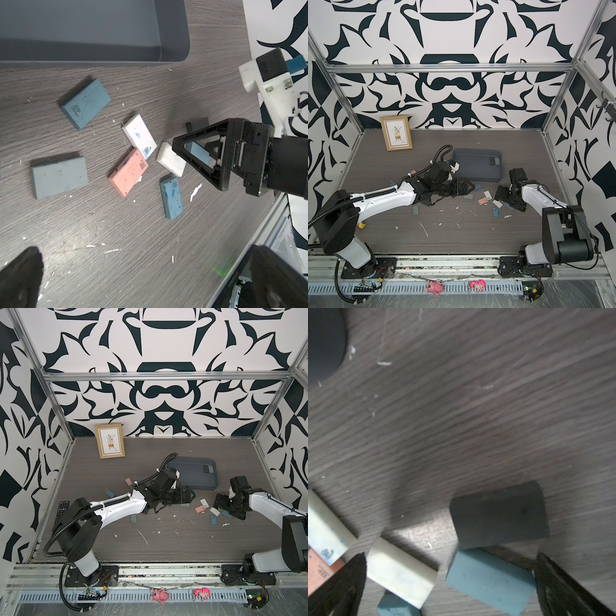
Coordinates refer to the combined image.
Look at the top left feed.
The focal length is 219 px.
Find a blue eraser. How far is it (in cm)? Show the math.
Pixel: (85, 107)
Endpoints: (69, 119), (105, 91)
Size in pixels = sqrt((105 - 69)^2 + (119 - 91)^2) = 46 px
Actual size: about 4.6 cm
Depth = focal length * actual size / size in pixels = 219 * 4.6 / 46 = 21.9 cm
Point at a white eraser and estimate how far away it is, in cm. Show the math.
Pixel: (139, 136)
Endpoints: (129, 119), (150, 155)
Size in pixels = sqrt((150 - 129)^2 + (155 - 119)^2) = 42 px
Actual size: about 4.8 cm
Depth = focal length * actual size / size in pixels = 219 * 4.8 / 42 = 25.0 cm
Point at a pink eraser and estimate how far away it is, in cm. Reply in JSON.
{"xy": [129, 172], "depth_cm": 23.6}
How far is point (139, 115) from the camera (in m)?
0.250
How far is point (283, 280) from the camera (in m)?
0.074
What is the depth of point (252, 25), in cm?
53.3
